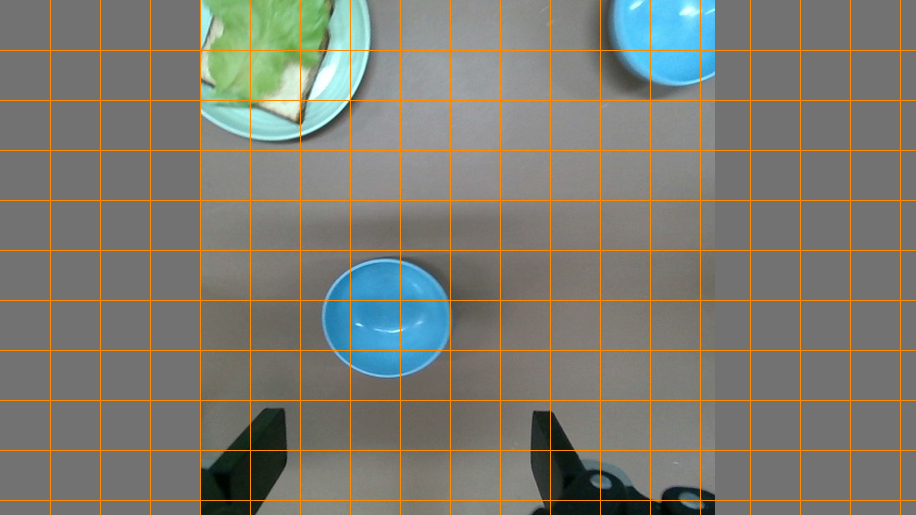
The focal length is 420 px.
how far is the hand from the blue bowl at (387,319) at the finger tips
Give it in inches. 12.8 in.
